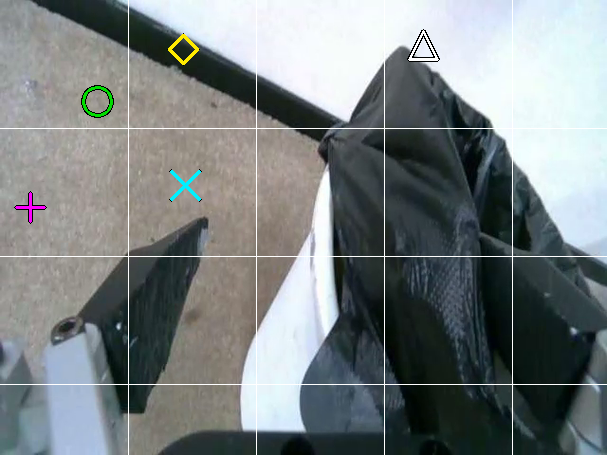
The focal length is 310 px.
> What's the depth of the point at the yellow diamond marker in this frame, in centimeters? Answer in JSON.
{"result_cm": 49.8}
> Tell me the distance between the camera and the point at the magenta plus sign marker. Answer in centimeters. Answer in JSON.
{"result_cm": 35.7}
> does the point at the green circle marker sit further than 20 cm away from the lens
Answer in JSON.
{"result": true}
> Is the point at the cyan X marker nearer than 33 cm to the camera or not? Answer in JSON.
{"result": false}
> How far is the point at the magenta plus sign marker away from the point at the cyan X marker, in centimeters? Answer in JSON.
{"result_cm": 17.8}
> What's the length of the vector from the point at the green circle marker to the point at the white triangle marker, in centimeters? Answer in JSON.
{"result_cm": 49.1}
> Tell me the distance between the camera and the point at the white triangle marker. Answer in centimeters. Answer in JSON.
{"result_cm": 46.8}
